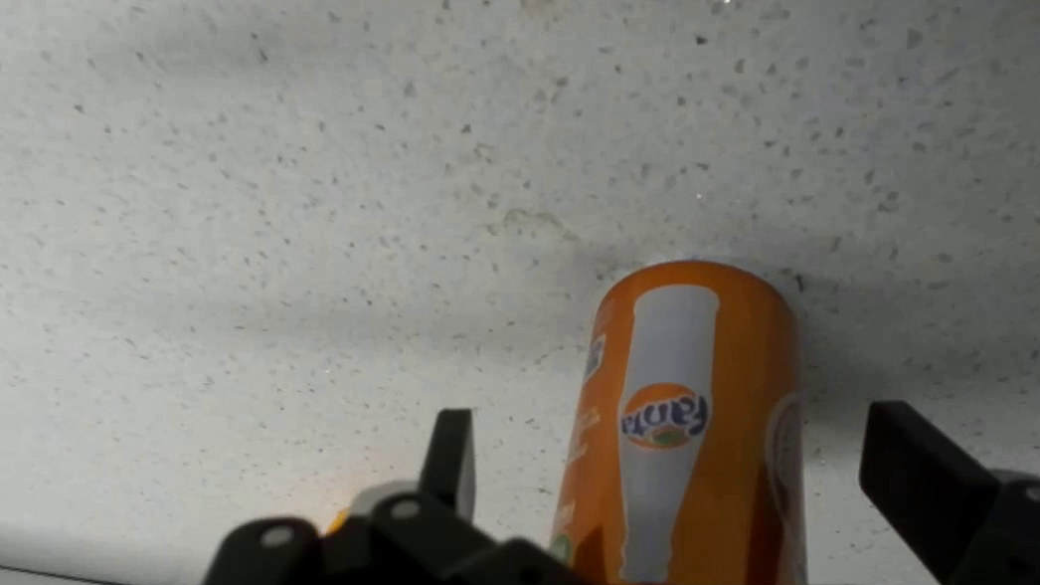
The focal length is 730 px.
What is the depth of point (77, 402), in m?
0.317
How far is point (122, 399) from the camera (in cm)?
30.6
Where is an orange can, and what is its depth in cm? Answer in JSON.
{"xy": [681, 488], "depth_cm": 13.8}
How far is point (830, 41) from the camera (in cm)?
13.8
